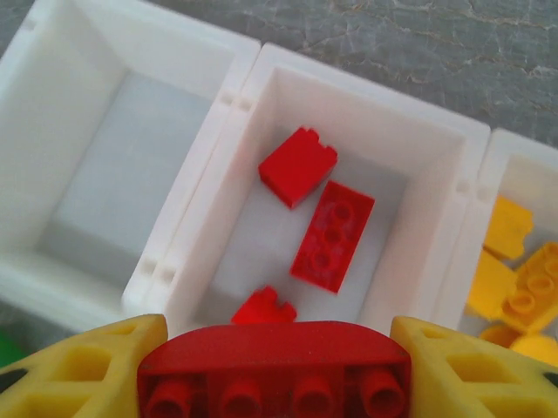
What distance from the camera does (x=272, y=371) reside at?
66mm

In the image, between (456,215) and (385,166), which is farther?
(385,166)

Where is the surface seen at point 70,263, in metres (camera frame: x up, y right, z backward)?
(-0.039, -0.146, -0.232)

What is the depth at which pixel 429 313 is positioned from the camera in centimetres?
15.0

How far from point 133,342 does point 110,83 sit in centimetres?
22.7

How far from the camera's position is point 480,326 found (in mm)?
220

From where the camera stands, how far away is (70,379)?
69mm

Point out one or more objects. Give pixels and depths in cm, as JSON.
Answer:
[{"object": "long red lego", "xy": [275, 367], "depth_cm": 6.6}, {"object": "small block", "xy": [298, 166], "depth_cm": 20.6}]

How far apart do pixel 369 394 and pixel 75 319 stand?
17.9cm

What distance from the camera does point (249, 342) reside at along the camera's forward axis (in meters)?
0.076

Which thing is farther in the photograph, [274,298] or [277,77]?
[274,298]

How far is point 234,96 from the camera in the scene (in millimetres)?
168

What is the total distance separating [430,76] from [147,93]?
211 mm

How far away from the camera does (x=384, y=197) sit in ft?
0.765

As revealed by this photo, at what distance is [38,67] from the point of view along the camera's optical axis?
184 mm

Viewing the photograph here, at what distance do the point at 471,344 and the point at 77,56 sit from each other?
0.801ft

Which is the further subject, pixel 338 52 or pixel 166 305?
pixel 338 52

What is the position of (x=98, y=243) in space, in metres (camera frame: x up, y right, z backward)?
(-0.026, -0.126, -0.233)
